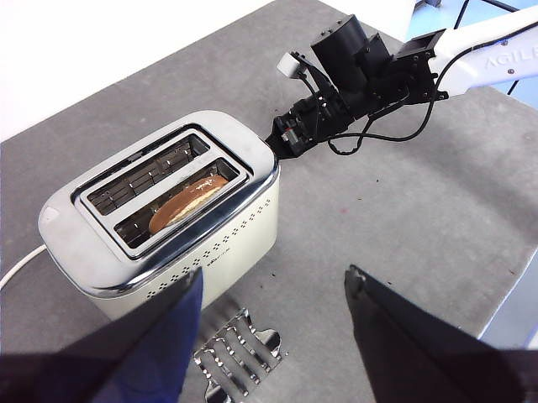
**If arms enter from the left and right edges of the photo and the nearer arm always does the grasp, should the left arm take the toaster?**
yes

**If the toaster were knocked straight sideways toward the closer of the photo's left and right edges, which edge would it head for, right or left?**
left

